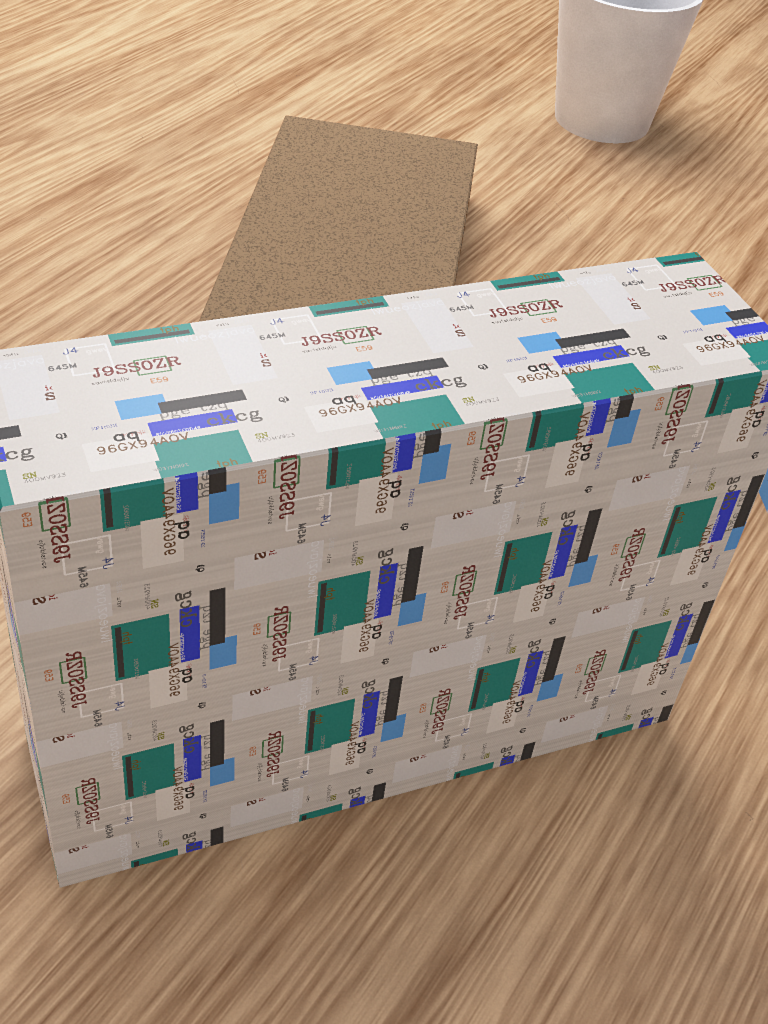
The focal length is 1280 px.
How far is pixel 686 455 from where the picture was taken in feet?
1.130

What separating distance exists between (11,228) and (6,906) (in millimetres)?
371

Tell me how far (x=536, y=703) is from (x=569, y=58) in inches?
18.16

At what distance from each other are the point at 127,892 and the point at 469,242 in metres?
0.397

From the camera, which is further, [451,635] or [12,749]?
[12,749]

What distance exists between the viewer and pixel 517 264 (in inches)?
25.53

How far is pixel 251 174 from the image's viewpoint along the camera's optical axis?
69.0 cm

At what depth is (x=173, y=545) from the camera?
0.297 metres

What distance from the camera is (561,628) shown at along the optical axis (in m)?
0.379

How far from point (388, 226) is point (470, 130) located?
181 millimetres

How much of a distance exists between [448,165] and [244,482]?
40.1cm

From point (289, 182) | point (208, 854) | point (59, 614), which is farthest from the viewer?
point (289, 182)

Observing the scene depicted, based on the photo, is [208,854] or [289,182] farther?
[289,182]

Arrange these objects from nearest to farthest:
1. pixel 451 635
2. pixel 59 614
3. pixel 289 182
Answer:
pixel 59 614 → pixel 451 635 → pixel 289 182

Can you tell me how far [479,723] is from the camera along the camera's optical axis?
0.399 m

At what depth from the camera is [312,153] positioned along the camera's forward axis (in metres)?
0.645

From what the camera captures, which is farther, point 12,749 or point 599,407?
point 12,749

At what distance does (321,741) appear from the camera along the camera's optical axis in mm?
374

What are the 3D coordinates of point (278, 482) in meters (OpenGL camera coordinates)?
(-0.024, 0.007, -0.295)

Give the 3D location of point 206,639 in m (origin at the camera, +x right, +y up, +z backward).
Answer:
(-0.045, -0.032, -0.324)

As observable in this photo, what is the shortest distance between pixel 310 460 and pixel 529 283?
97 millimetres

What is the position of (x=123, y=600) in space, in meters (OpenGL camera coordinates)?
(-0.062, -0.021, -0.303)

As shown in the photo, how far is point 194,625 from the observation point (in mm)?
318
